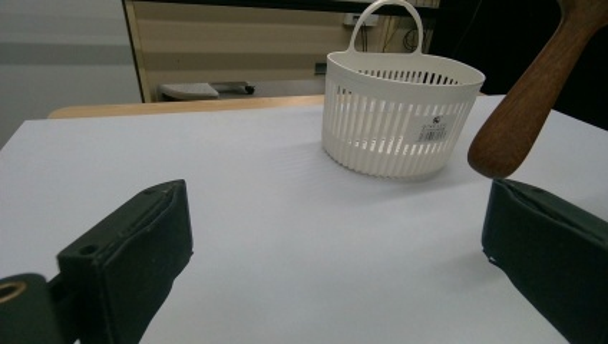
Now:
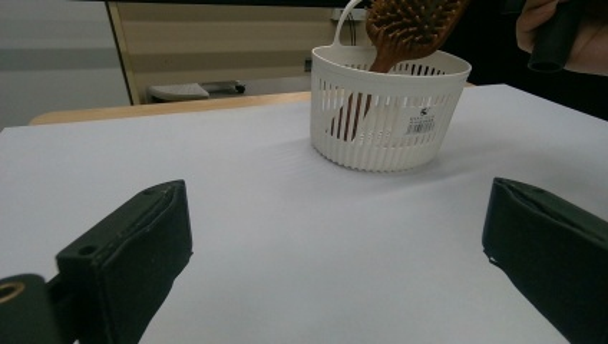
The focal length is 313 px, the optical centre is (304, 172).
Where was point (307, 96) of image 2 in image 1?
[319, 100]
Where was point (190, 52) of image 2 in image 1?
[202, 52]
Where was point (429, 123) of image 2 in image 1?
[440, 132]
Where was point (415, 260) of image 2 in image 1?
[423, 266]
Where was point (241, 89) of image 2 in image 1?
[251, 90]
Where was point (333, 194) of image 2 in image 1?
[343, 198]
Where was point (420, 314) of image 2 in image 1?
[427, 320]
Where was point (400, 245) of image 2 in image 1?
[409, 251]
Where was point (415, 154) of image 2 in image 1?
[425, 161]
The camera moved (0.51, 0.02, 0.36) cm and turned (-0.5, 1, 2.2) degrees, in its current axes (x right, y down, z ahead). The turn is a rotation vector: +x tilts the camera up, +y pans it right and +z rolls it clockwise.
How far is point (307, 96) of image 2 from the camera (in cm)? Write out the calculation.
In image 1: (319, 100)
Lens distortion: small
Corrected for the turn = (319, 100) rotated by (0.5, -1, -2.2) degrees = (311, 97)
Parallax in x = 311 - 307 = 4 px, too small to triangulate
Depth: about 54.9 cm
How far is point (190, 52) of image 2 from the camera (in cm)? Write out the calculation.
In image 1: (202, 52)
Lens distortion: small
Corrected for the turn = (202, 52) rotated by (0.5, -1, -2.2) degrees = (191, 52)
Parallax in x = 191 - 190 = 1 px, too small to triangulate
Depth: about 132.0 cm
